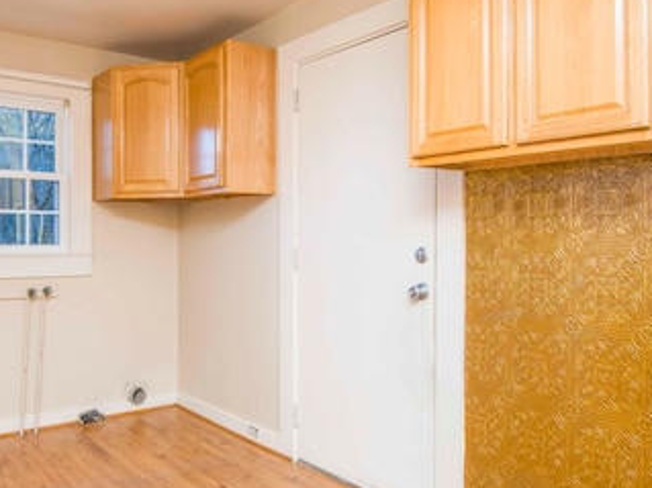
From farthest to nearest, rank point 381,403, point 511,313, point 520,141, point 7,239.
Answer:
point 7,239 → point 381,403 → point 511,313 → point 520,141

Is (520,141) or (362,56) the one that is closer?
(520,141)

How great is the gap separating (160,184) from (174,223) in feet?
2.41

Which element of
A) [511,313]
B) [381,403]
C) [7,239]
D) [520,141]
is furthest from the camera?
[7,239]

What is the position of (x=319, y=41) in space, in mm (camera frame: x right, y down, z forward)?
(-51, -986, 2979)

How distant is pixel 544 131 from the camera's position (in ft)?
6.18

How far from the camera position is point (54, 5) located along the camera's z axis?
2.90 m

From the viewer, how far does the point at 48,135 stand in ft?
11.5

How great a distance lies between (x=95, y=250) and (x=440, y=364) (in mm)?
2252

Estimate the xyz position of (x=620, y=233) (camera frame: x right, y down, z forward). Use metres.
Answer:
(0.87, -0.03, 2.07)

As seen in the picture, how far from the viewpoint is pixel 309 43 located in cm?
303

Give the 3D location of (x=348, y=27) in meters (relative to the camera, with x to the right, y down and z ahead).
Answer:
(0.08, -1.00, 2.84)

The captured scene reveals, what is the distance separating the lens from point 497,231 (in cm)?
235

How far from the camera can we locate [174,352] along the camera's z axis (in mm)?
4041

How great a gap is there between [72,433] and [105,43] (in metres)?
2.40

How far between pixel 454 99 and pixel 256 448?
85.7 inches

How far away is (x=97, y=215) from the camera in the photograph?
3.64m

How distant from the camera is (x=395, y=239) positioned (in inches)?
106

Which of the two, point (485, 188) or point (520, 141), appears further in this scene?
point (485, 188)

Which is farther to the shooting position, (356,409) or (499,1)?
(356,409)

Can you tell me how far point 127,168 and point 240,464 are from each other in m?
1.75

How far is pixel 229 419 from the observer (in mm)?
3573

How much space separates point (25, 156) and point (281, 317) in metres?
1.84
